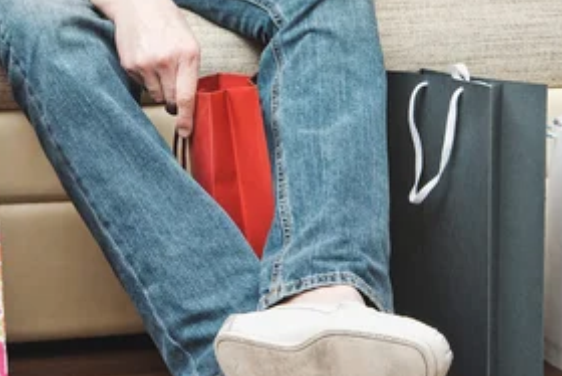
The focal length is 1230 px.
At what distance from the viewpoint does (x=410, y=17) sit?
1547 millimetres

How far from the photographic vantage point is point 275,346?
101 cm

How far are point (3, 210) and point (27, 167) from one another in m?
0.06

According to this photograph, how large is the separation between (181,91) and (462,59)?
1.66 ft

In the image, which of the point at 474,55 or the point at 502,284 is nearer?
the point at 502,284

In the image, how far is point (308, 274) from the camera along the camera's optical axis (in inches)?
43.3

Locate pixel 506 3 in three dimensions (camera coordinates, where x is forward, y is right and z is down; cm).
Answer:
(159, 29, -24)

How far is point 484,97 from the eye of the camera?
1.27 meters

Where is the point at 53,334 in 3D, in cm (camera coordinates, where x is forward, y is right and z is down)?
(148, -28, 18)

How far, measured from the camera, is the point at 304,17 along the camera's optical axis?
126cm

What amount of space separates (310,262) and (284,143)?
137 millimetres

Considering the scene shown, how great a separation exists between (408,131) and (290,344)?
0.48 m

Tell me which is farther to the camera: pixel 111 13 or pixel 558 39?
pixel 558 39

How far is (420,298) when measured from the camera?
1.41 metres

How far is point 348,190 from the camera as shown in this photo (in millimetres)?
1147

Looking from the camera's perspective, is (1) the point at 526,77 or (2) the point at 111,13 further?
(1) the point at 526,77

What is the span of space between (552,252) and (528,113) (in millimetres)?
220

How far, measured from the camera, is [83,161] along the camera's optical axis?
1.16 metres

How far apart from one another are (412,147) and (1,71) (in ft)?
1.56

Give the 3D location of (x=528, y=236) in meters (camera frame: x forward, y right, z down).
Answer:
(1.29, 0.26, 0.05)

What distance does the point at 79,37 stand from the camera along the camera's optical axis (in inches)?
46.1
